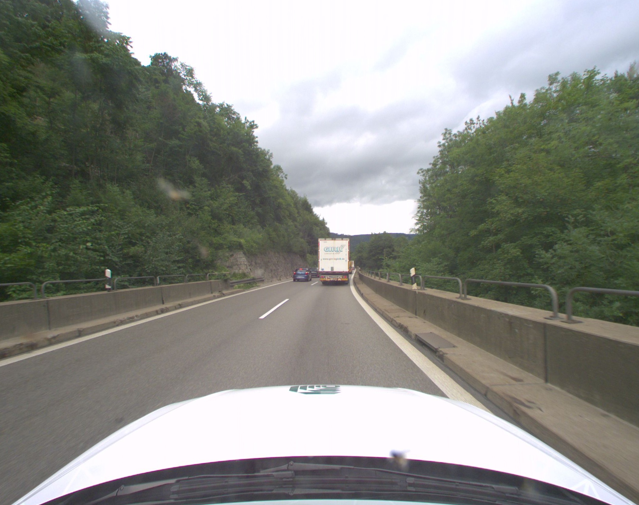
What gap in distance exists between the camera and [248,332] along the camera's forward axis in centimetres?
742

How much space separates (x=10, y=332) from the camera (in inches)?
234

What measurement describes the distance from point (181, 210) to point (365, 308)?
21.4 m

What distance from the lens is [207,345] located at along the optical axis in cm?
614

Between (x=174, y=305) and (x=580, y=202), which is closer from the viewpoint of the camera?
(x=174, y=305)

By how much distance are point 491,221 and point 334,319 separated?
45.2 feet

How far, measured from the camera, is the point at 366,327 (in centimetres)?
785

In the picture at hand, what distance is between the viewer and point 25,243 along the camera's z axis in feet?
34.8

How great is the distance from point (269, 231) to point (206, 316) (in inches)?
1137

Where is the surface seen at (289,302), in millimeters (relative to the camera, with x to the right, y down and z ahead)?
(-1356, 2248, 13766)

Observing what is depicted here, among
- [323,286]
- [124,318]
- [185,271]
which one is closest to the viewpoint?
[124,318]

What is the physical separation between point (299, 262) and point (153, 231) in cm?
3634

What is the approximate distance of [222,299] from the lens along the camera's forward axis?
50.5 ft

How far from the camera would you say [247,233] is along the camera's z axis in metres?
29.3

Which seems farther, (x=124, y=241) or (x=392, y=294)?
(x=124, y=241)

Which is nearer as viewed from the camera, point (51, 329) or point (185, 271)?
point (51, 329)

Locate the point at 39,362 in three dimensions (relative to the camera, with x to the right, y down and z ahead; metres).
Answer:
(-4.79, 1.85, 5.06)

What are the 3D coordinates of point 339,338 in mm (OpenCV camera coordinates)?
(421, 1860, 6726)

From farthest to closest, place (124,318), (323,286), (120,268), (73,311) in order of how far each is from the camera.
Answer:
(323,286) → (120,268) → (124,318) → (73,311)

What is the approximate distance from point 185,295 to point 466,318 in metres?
12.0

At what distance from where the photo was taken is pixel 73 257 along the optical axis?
1177cm

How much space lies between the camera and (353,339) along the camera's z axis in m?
6.62

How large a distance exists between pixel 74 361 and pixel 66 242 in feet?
33.8
